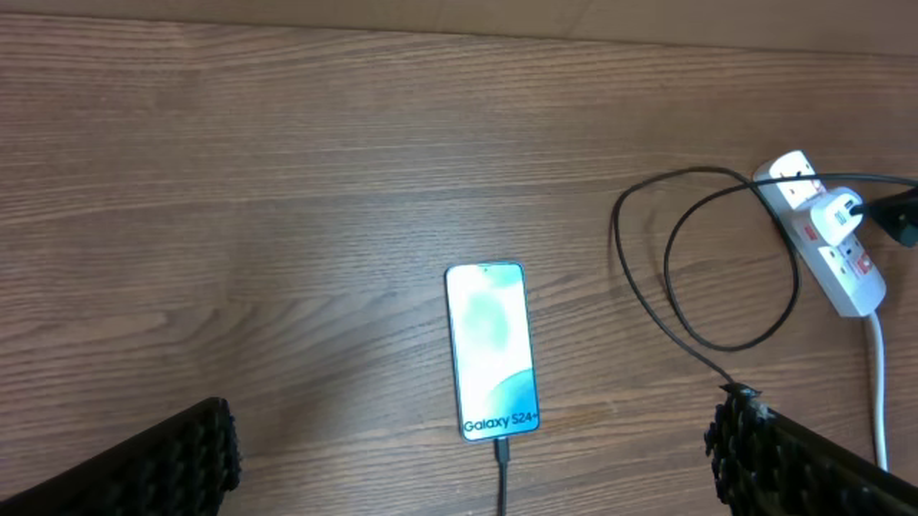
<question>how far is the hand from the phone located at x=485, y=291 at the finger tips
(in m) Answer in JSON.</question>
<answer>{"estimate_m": 0.341}</answer>
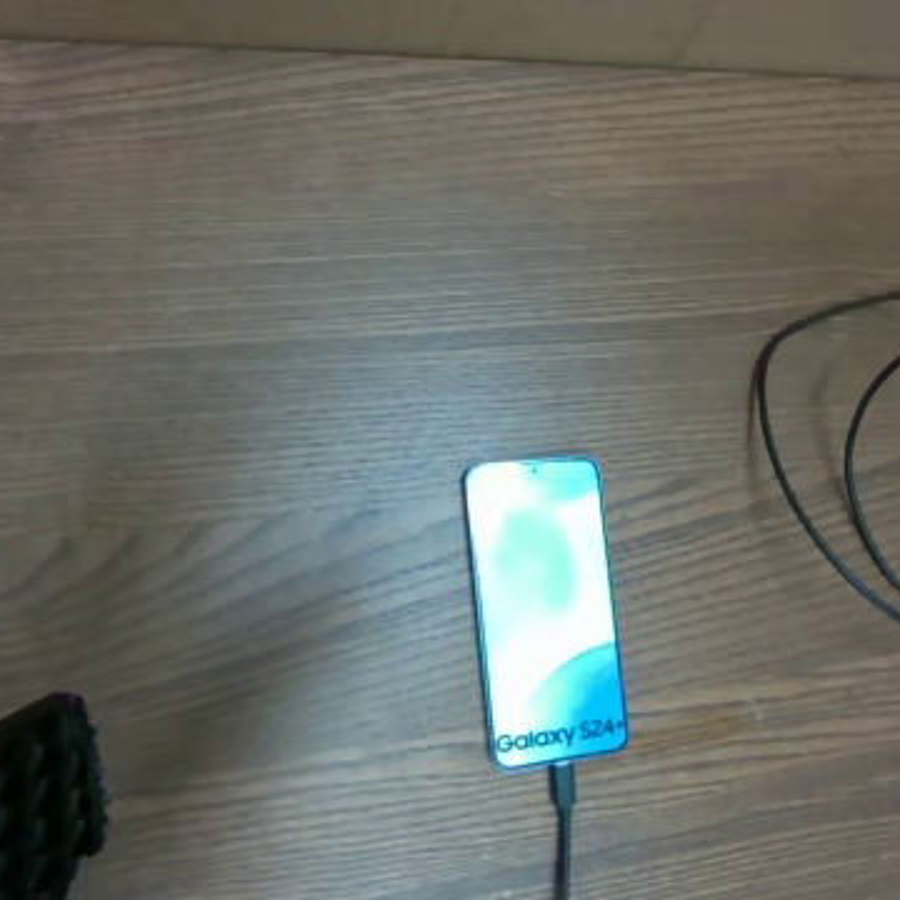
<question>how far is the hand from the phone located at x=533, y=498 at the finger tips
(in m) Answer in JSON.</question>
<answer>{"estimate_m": 0.342}</answer>
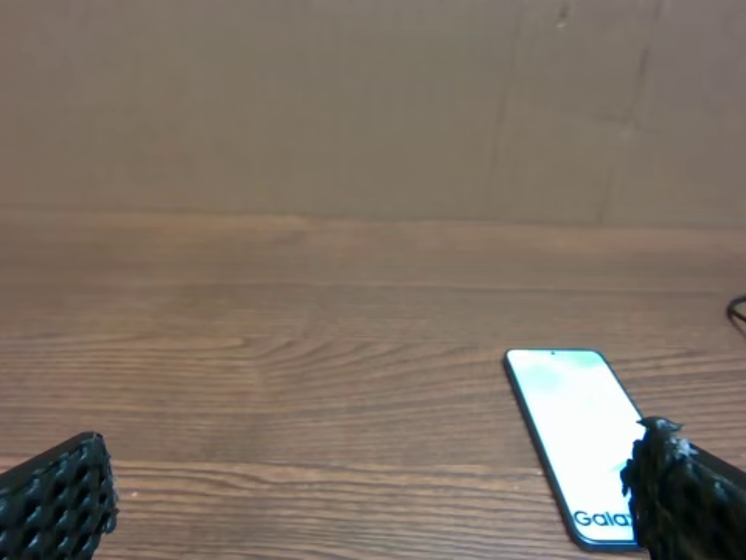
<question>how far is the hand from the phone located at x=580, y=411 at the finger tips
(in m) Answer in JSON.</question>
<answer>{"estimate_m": 0.278}</answer>
